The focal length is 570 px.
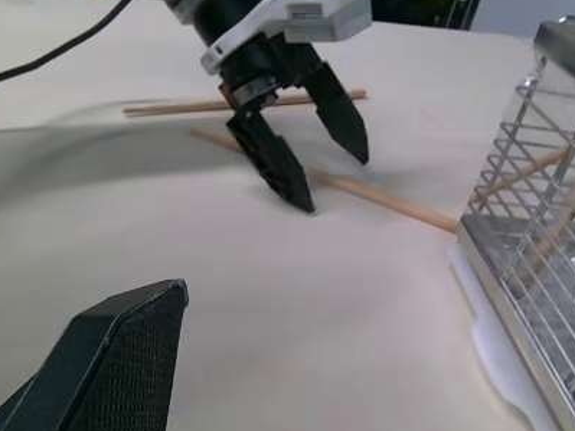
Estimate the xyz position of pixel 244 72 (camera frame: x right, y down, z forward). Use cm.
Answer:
(-2.6, -8.7, 35.8)

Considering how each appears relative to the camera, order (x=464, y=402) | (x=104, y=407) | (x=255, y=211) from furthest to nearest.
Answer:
(x=255, y=211) > (x=464, y=402) > (x=104, y=407)

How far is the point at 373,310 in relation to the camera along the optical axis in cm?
30.7

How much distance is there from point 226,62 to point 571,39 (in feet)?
0.633

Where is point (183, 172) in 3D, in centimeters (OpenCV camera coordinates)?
(-6.9, -2.8, 38.6)

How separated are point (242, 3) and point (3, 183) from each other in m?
0.179

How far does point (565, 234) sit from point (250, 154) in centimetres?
20.1

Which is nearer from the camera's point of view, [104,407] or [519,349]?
[104,407]

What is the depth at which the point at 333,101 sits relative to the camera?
15.82 inches

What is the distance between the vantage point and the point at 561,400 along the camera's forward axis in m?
0.242

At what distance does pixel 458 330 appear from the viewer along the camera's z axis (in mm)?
306

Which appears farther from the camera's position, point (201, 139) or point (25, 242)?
point (201, 139)

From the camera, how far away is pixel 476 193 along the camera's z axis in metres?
0.331

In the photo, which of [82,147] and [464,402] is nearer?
[464,402]

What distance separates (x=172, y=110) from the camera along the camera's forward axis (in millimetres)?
449

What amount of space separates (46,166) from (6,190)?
0.035m

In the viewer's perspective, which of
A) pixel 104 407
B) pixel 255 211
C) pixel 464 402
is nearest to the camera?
pixel 104 407

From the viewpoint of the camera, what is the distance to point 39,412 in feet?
0.194

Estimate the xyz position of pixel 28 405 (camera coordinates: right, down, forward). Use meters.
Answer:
(-0.028, 0.021, 0.060)

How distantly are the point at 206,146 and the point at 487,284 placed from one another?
0.725 ft

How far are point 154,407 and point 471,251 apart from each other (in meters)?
0.276

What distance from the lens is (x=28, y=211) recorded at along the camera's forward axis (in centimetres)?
32.2

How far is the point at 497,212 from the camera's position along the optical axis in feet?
1.022
